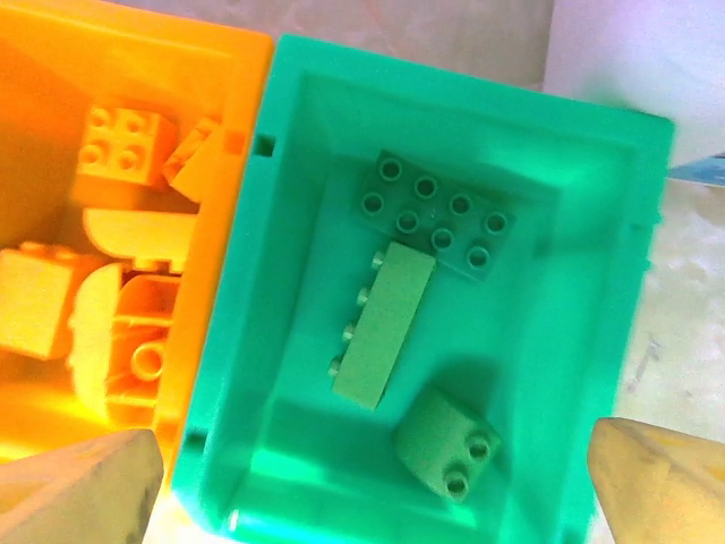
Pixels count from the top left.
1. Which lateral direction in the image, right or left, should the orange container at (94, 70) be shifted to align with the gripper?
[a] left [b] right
[b]
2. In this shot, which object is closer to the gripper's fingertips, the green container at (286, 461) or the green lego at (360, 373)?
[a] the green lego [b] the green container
[a]
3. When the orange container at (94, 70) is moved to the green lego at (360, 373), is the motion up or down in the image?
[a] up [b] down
[b]
